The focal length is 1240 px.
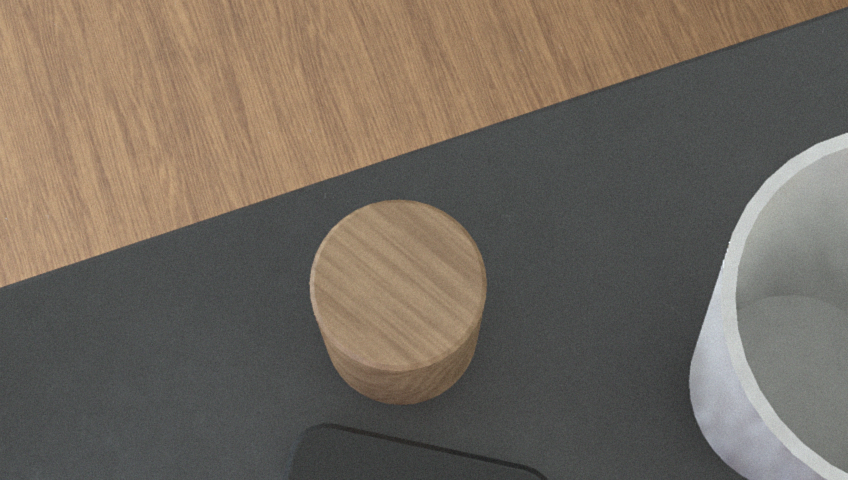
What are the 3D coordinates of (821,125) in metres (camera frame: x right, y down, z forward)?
(0.115, -0.033, 0.361)

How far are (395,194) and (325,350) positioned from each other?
0.05 metres

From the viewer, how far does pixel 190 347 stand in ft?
1.12

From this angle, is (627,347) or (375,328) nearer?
(375,328)

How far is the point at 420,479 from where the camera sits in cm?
32.3

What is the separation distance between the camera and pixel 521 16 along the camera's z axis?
132.1 cm

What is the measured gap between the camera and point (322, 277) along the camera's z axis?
29.5 centimetres

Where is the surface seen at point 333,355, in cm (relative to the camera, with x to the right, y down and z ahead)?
(-2.3, 2.9, 31.3)

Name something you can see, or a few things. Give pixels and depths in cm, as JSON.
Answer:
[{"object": "cylinder", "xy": [399, 300], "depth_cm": 29.3}]

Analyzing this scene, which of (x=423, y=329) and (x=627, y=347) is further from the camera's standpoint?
(x=627, y=347)

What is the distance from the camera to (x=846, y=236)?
306 mm

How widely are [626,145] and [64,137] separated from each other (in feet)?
3.35

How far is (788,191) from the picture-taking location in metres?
0.27

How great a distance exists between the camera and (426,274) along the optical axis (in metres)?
0.29

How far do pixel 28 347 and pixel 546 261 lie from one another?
145mm

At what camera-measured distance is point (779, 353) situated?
0.34 m

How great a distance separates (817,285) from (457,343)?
0.353 ft

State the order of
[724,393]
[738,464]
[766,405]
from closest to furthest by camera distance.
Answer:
1. [766,405]
2. [724,393]
3. [738,464]
